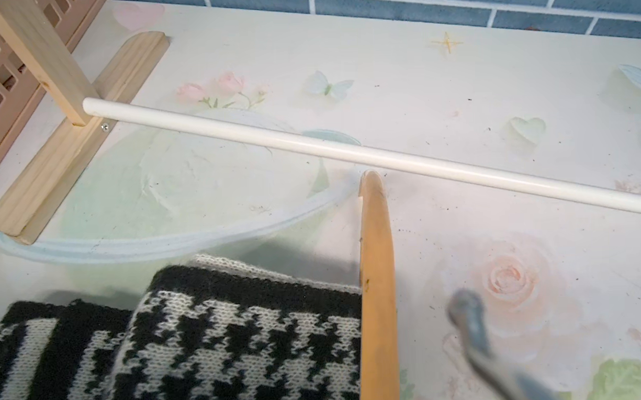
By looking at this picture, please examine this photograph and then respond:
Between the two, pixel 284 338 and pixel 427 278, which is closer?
pixel 284 338

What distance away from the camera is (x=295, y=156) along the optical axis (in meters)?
0.310

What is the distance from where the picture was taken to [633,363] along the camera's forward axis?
0.631 feet

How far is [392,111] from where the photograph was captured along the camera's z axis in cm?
33.4

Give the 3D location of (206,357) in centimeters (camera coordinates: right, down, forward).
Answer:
(-5.8, 7.9, 19.0)

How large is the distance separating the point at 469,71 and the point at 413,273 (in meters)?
0.228

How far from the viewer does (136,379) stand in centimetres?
18.7

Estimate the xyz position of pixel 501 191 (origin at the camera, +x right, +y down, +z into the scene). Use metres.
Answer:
(0.152, -0.007, 0.275)

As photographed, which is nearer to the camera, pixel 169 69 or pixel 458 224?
pixel 458 224

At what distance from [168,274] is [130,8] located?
0.333 m

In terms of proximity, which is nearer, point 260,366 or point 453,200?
point 260,366

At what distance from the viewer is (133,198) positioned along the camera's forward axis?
296 millimetres

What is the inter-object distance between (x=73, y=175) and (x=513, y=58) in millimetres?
419

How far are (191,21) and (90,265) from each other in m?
0.268

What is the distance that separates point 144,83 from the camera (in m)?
0.372

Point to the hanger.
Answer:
(376, 312)

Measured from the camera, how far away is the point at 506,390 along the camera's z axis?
0.193 metres

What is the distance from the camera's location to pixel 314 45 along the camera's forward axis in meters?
0.395
